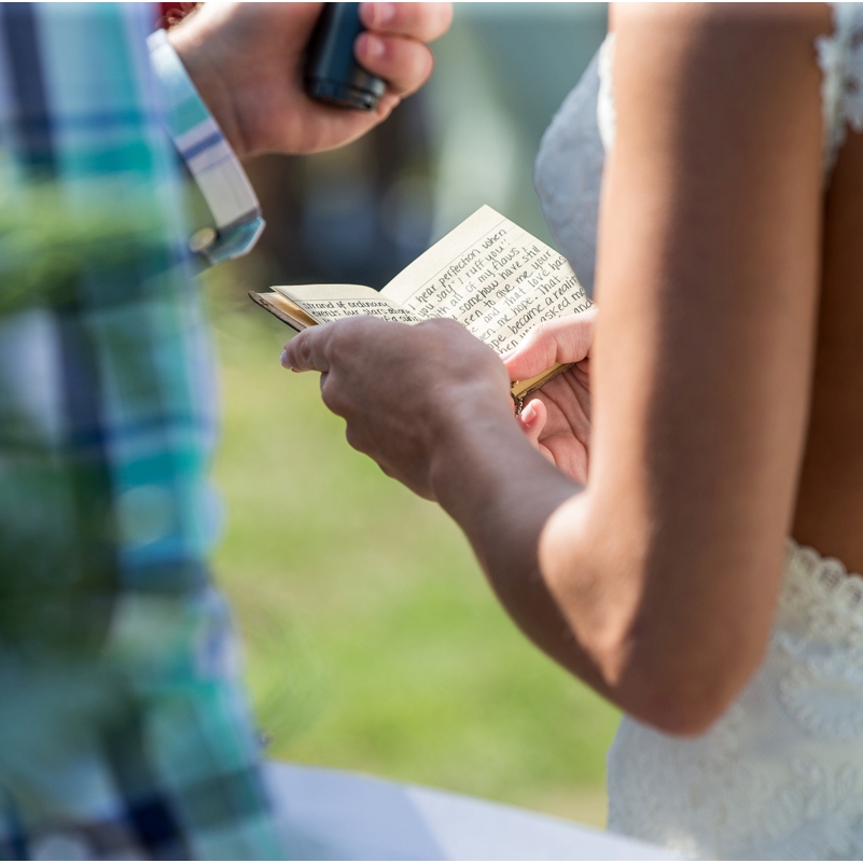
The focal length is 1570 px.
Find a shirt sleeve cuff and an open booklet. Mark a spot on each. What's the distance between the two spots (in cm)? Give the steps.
Shirt sleeve cuff: pixel (205, 159), depth ≈ 84.7 cm
Open booklet: pixel (456, 290), depth ≈ 65.6 cm
Offset across the image ≈ 16.0 cm
Depth offset = 84.7 - 65.6 = 19.1 cm
Total distance = sqrt(offset across the image^2 + depth offset^2) = sqrt(16.0^2 + 19.1^2) = 24.9 cm
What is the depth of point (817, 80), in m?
0.465
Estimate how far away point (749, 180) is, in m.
0.459
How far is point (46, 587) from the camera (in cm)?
38.7
